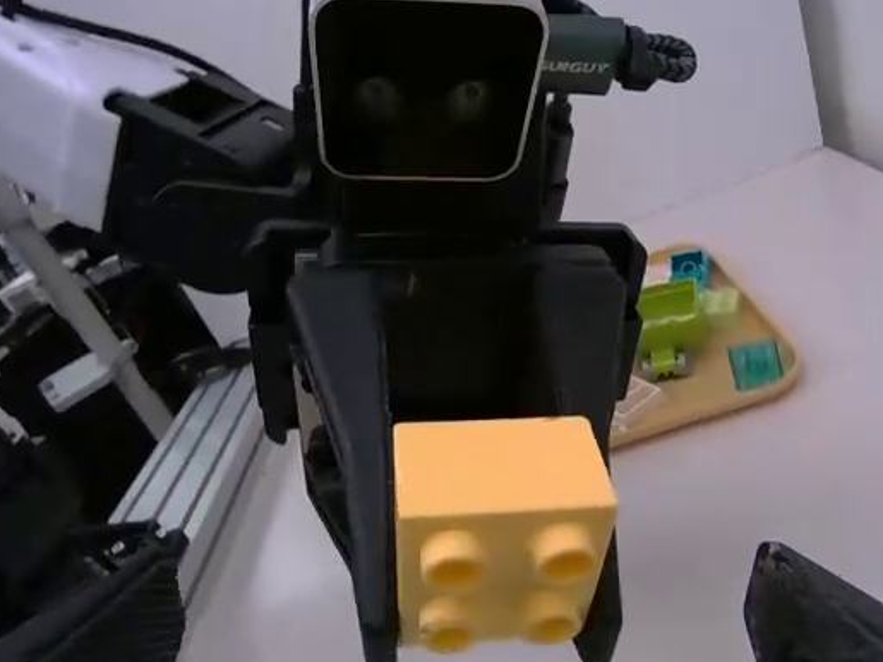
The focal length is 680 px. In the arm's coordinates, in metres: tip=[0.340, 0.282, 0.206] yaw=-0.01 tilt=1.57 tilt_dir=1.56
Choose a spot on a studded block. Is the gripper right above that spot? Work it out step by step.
Studded block: pixel (504, 527)
Spot straight below the gripper: (461, 583)
Offset right in the image ≈ 0.008 m
Offset up in the image ≈ 0.004 m
Image right, in the arm's axes = (cos(yaw), sin(yaw)) = (cos(-0.01), sin(-0.01)) = (1.000, -0.010)
Image up, in the arm's axes = (-sin(yaw), cos(yaw)) = (0.010, 1.000)
Move = offset right × image right + offset up × image up = 0.008 × (1.000, -0.010) + 0.004 × (0.010, 1.000) = (0.008, 0.004) m
Target = tip + move = (0.340, 0.282) + (0.008, 0.004) = (0.348, 0.286) m
Distance to move = √(0.008² + 0.004²) = 0.009 m
Lined up (within 0.02 m)? 0.009 < 0.02, so yes
